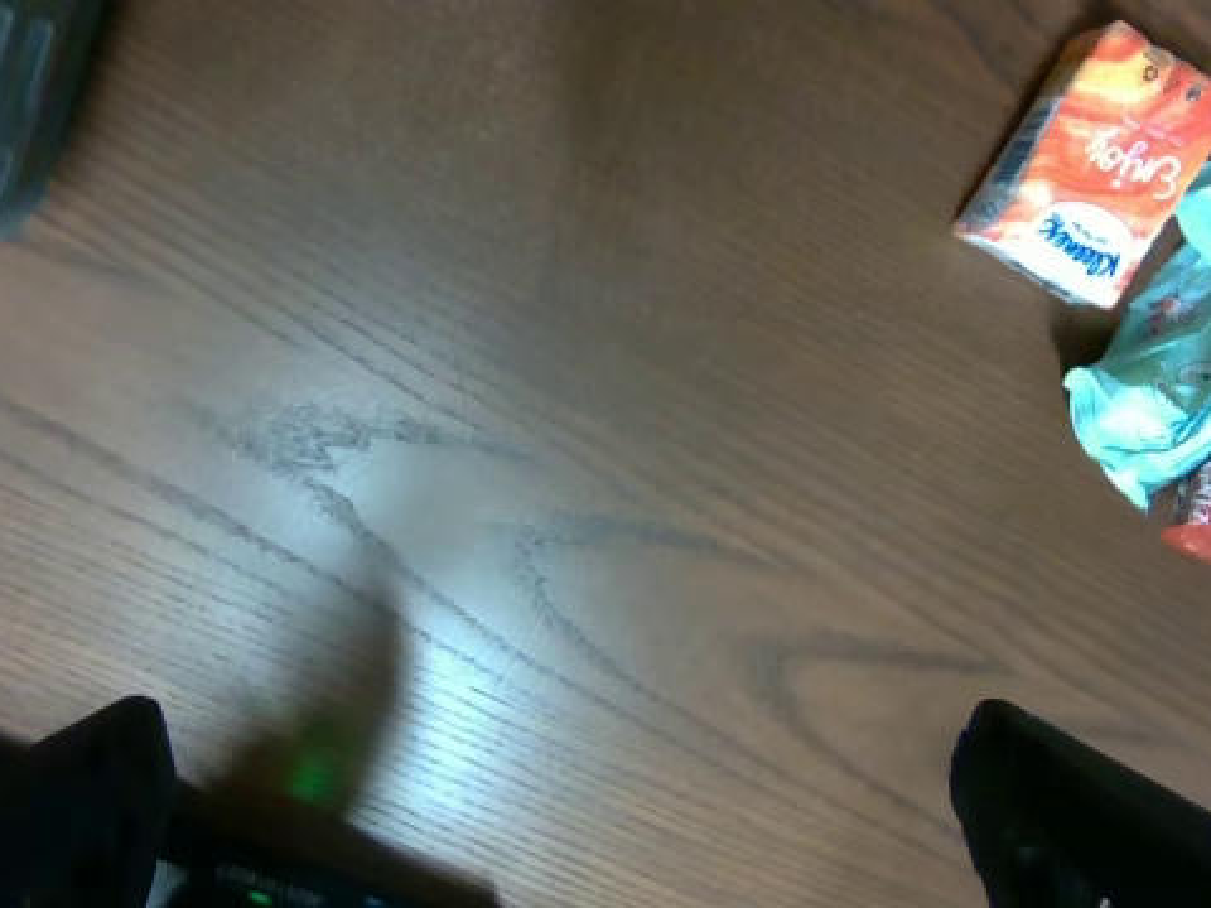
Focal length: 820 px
i need the depth for the orange box
A. 0.252 m B. 0.458 m
A

I need the width of the orange box.
A. 0.054 m B. 0.117 m C. 0.250 m
A

